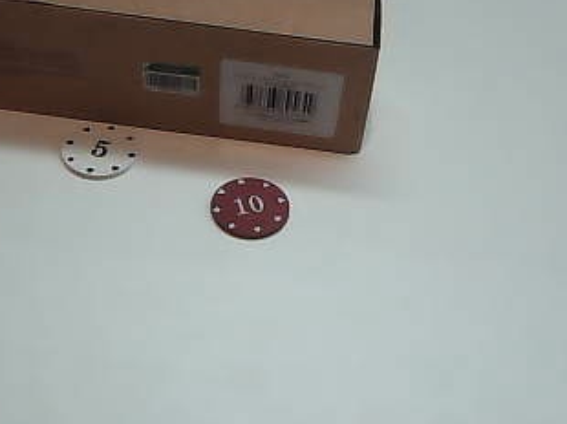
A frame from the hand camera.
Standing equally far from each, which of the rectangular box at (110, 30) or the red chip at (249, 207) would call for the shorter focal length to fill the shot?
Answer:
the rectangular box
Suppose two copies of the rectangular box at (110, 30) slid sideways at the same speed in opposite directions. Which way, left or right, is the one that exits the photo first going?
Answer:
left
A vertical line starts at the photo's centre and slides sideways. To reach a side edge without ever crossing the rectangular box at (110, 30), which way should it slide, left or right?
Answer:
right
